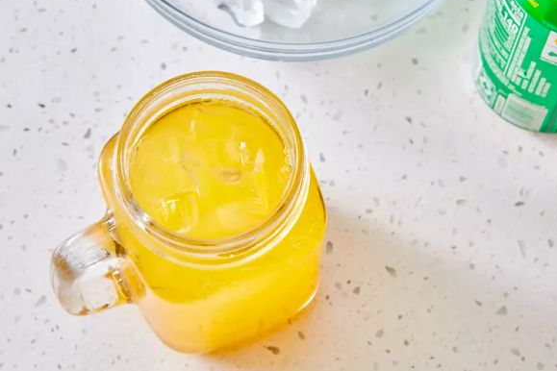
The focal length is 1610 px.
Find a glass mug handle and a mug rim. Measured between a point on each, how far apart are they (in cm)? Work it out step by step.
Glass mug handle: pixel (90, 270), depth ≈ 61.4 cm
Mug rim: pixel (288, 136), depth ≈ 61.7 cm
Offset across the image ≈ 9.1 cm
Depth offset = 61.7 - 61.4 = 0.3 cm
Distance = √(offset across the image² + depth offset²) = √(9.1² + 0.3²) = 9.1 cm
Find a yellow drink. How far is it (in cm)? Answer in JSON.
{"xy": [211, 217], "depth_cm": 60.9}
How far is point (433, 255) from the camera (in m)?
0.69
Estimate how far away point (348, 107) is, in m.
0.71
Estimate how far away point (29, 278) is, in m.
0.68
